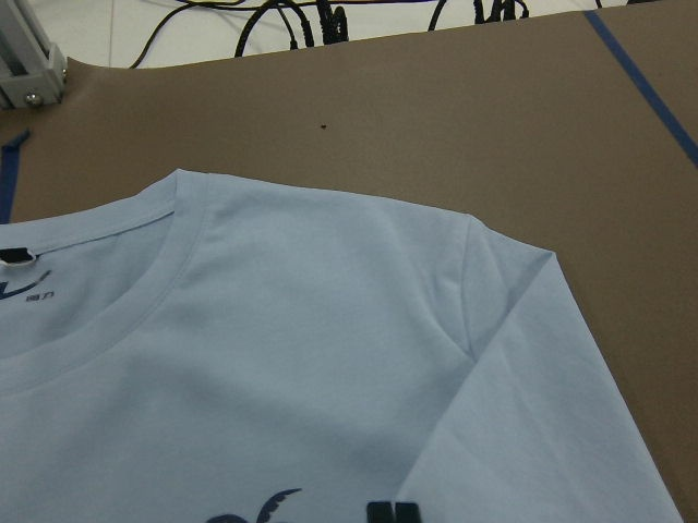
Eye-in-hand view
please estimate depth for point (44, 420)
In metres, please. 0.219
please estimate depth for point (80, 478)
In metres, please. 0.207
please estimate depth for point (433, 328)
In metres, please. 0.243
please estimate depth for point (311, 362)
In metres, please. 0.234
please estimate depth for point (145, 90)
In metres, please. 0.331
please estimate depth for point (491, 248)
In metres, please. 0.267
